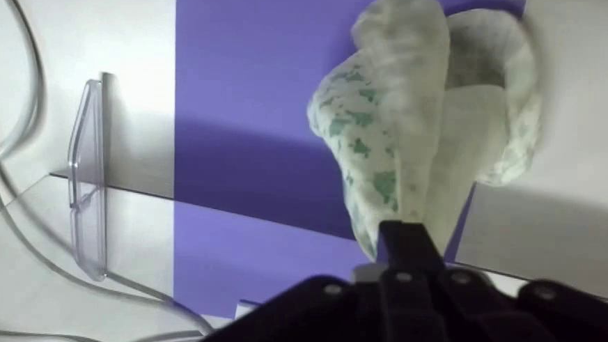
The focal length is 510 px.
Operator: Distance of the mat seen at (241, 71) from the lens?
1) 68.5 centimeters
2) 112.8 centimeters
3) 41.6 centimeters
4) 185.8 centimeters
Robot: 3
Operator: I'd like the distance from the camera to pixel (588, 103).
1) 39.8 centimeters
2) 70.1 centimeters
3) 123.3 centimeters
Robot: 1
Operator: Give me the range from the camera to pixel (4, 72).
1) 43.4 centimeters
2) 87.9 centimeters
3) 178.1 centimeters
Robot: 1
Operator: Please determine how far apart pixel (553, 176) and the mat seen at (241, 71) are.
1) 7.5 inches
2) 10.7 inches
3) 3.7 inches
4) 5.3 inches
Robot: 2
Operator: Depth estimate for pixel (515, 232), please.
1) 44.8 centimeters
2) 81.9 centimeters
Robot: 1
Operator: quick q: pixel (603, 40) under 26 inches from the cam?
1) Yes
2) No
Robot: 1
